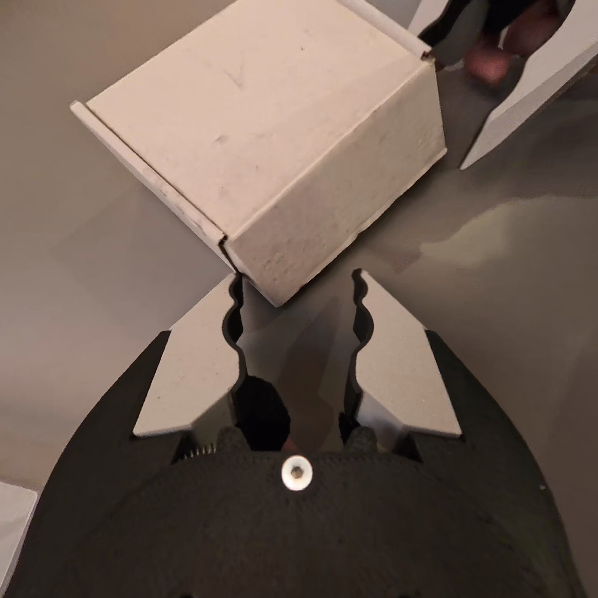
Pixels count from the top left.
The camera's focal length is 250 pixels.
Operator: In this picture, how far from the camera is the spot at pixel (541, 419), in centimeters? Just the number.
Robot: 14.5
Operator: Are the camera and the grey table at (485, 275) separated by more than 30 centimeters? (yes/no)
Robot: No
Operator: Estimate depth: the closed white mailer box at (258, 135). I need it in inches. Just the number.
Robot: 4.8
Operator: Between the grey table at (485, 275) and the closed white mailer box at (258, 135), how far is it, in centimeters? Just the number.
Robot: 16.1
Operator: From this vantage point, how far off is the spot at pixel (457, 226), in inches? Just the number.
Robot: 6.8
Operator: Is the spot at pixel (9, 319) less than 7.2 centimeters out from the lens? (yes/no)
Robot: No
